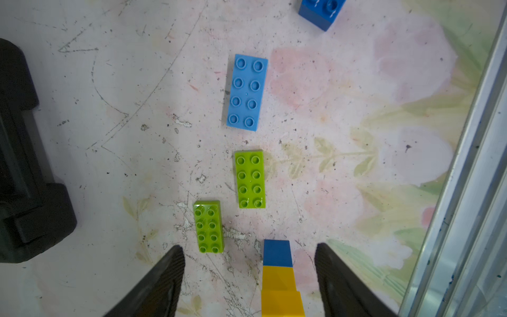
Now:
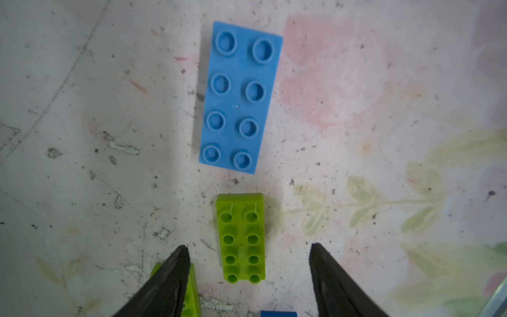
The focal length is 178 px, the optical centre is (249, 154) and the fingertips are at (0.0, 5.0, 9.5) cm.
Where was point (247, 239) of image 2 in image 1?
[253, 177]
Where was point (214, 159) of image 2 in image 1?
[234, 122]
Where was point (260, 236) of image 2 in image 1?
[261, 175]
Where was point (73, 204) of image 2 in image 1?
[150, 159]
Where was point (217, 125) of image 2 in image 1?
[236, 103]
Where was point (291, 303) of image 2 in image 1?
[285, 232]
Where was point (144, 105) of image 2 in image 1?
[196, 98]
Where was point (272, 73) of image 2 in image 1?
[263, 76]
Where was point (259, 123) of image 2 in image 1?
[257, 101]
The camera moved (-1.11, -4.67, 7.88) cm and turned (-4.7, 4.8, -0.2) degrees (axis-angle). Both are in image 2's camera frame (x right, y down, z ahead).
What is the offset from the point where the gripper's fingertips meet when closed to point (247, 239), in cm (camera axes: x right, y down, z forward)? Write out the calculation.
In image 1: (253, 177)
Lens distortion: small
Without the rotation = (253, 177) rotated by (4.7, -4.8, 0.2) degrees = (238, 162)
Disparity in y = 162 − 239 = -77 px
Pixels from centre = 162 − 154 = 8 px
Depth = (focal length × move down − pixels from centre × move ahead) / disparity = (178 × (-4.67) − 8 × 7.88) / (-77) = (-831.26 − 63.04) / (-77) = -894.3 / (-77) = 11.6 cm
Right of the camera ≈ -0.2 cm
Down from the camera ≈ 5.2 cm
From the fingertips = (right, down, depth) − fingertips = (-0.2, 5.2, 11.6) − (0.0, 5.0, 9.5) = (-0.2, 0.2, 2.1) cm
Is that point where the fingertips would close? no
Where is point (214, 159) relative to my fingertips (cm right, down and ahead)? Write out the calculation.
In image 1: (234, 122)
Lens distortion: small, but non-square pixels can throw off triangulation
Estimated depth ≈ 9.4 cm
Right of the camera = (x − centre x) × depth / focal length = (214 − 249) × 9.4 / 178 = -1.8 cm
Down from the camera = (y − centre y) × depth / focal length = (159 − 154) × 9.4 / 178 = 0.3 cm
From the fingertips = (right, down, depth) − fingertips = (-1.8, 0.3, 9.4) − (0.0, 5.0, 9.5) = (-1.8, -4.7, -0.1) cm
Is that point where the fingertips would close? no
